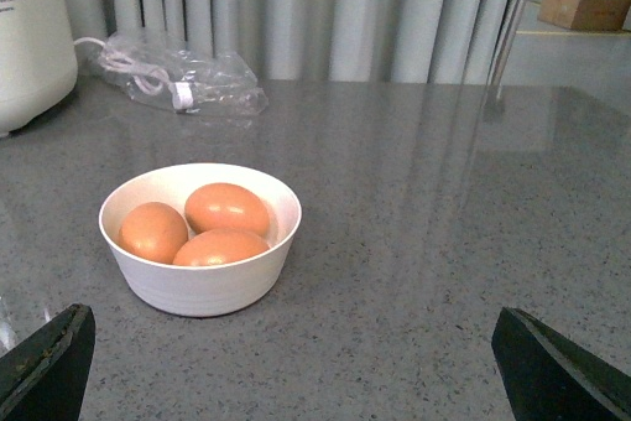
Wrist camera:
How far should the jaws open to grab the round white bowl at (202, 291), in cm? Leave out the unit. 10.6
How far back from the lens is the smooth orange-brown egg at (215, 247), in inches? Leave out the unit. 10.5
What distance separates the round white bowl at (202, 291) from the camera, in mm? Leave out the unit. 256
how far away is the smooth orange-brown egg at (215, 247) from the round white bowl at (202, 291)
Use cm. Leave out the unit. 2.5
